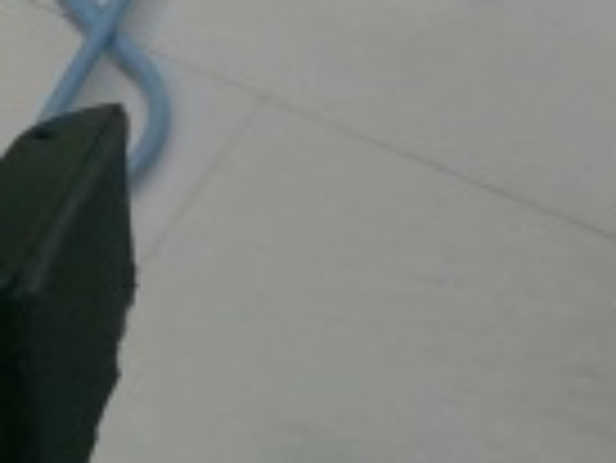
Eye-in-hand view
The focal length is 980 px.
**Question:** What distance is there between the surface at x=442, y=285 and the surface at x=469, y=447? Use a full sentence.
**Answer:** From the surface at x=442, y=285 to the surface at x=469, y=447 it is 30mm.

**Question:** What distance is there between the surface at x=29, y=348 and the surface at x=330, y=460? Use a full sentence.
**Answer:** From the surface at x=29, y=348 to the surface at x=330, y=460 it is 105mm.

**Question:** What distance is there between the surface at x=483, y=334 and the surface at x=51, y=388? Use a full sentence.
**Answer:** From the surface at x=483, y=334 to the surface at x=51, y=388 it is 113mm.

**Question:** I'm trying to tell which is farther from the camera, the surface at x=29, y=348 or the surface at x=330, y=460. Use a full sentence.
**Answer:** Ranking the surface at x=29, y=348 and the surface at x=330, y=460 by depth, the farther comes out as the surface at x=330, y=460.

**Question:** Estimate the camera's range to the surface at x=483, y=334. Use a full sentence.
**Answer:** Judging by eye, the surface at x=483, y=334 is 178mm from the camera.

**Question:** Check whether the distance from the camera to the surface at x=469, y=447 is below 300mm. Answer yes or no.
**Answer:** yes

